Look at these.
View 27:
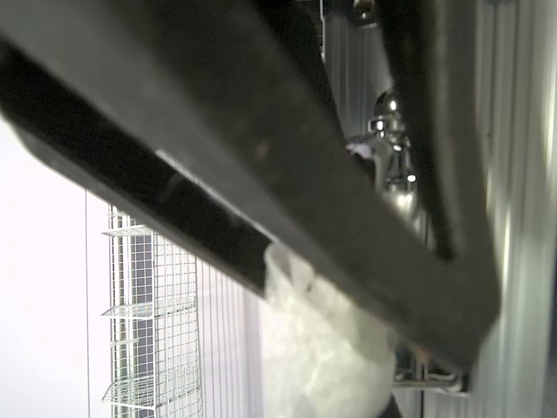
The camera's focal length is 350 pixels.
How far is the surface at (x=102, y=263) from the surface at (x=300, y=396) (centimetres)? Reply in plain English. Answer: That's roughly 65.1 cm.
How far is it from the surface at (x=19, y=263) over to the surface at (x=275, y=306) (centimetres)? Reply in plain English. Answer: I'd say 70.3 cm.
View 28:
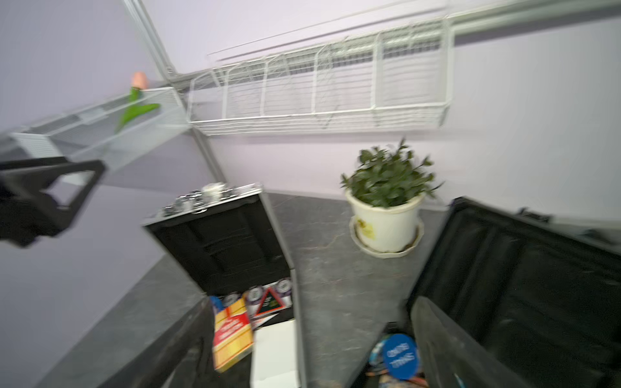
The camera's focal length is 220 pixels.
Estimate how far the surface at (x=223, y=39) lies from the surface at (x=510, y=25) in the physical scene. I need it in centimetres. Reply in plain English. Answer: Straight line: 59.1 cm.
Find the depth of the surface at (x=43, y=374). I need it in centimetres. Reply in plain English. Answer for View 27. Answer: Approximately 63.0 cm.
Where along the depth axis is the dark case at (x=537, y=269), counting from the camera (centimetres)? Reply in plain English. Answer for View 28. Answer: Approximately 30.3 cm.
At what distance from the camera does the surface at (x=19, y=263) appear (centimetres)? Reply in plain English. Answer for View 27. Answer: I'd estimate 64.6 cm.
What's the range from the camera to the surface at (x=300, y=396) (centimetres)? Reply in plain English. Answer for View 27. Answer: Roughly 7.2 cm.
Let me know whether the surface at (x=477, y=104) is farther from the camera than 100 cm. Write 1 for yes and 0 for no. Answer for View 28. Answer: 0
